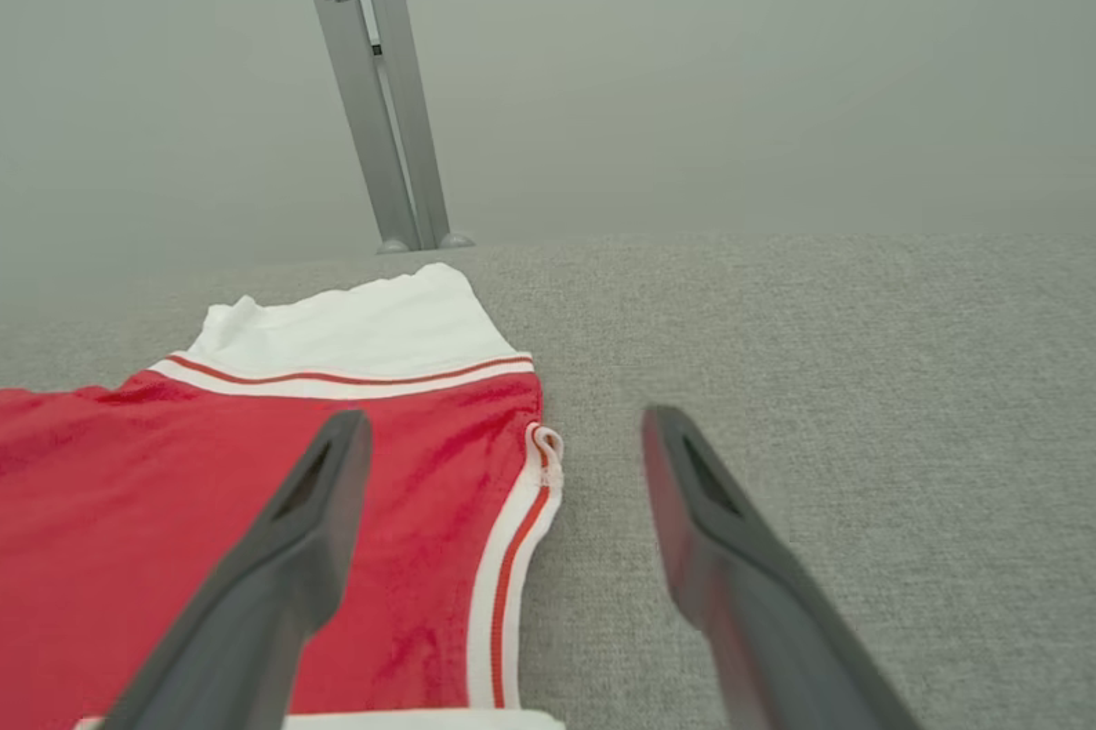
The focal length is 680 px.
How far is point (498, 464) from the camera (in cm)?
21.4
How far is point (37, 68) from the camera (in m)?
0.647
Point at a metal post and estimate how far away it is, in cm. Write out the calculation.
Position in the image: (359, 66)
Opposite edges: (333, 73), (415, 53)
Size in the image = √((415 − 333)² + (73 − 53)²) = 84 px
Physical size ≈ 7.8 cm
Distance = focal length × physical size / size in the image = 680 × 7.8 / 84 = 63.1 cm
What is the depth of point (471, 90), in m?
0.615
